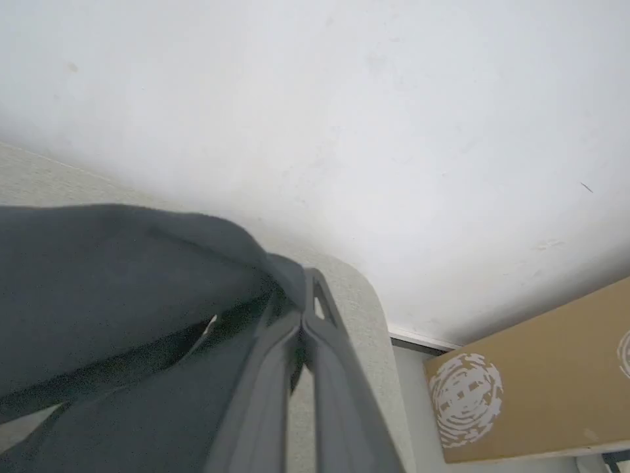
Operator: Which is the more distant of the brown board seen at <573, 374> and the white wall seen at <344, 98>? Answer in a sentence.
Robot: In terms of distance to the camera, between the brown board seen at <573, 374> and the white wall seen at <344, 98> the larger belongs to the brown board.
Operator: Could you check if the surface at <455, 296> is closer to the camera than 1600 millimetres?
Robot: yes
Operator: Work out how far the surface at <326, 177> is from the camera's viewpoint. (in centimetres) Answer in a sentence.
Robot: From where the picture was taken, the surface at <326, 177> is about 45.8 centimetres away.
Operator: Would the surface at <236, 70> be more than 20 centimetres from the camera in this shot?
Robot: yes
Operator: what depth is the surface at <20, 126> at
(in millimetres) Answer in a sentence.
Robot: The depth of the surface at <20, 126> is 389 millimetres.
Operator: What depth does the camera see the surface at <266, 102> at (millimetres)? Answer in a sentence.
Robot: The surface at <266, 102> appears at a camera distance of 373 millimetres.
